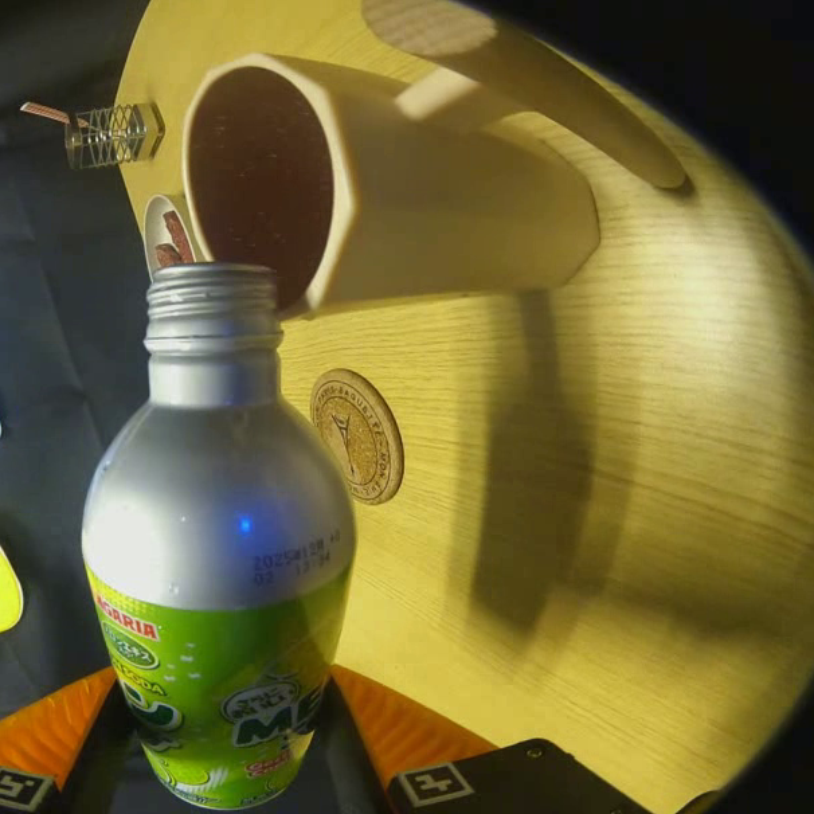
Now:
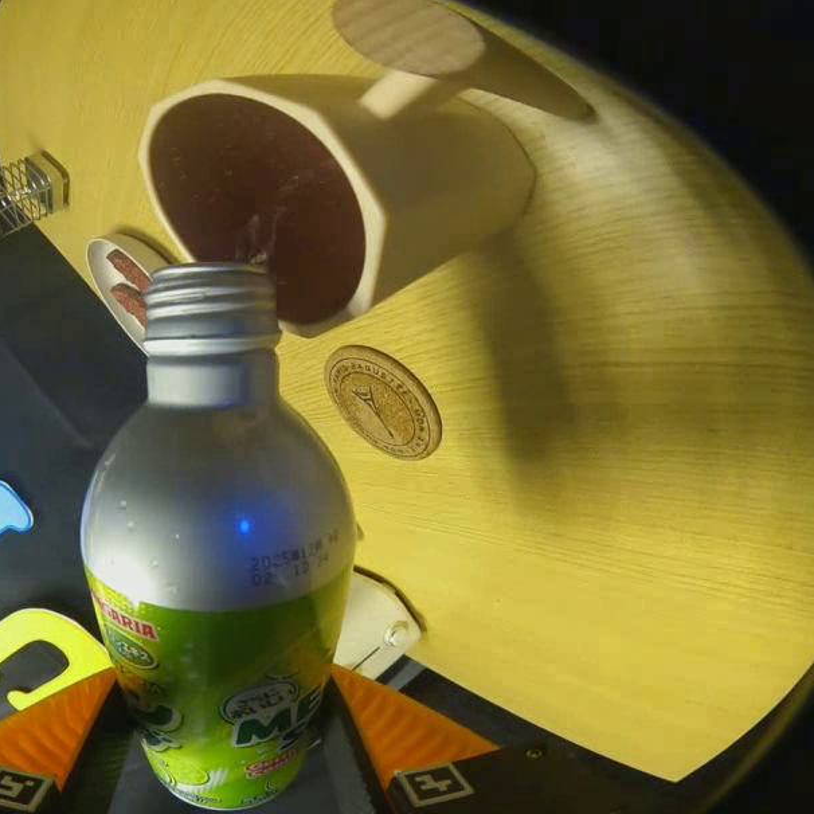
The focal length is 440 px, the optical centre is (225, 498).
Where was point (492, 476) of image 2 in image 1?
[431, 544]
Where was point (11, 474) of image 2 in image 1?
out of view
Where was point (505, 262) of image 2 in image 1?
[528, 332]
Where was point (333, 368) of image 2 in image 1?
[322, 387]
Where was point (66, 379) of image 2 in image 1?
[86, 316]
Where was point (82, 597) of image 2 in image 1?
[18, 528]
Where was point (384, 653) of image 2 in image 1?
hidden
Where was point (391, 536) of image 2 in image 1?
hidden
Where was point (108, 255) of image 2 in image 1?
[164, 214]
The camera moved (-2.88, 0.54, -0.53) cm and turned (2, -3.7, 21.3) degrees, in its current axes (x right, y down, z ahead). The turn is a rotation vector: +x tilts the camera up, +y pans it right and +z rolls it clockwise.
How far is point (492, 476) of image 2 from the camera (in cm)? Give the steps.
Same point in image 1: (431, 544)
Lens distortion: too large to triangulate
Depth ~ 28.0 cm
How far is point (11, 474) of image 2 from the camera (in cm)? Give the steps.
Same point in image 1: out of view, so can't triangulate
Depth ~ 70.7 cm
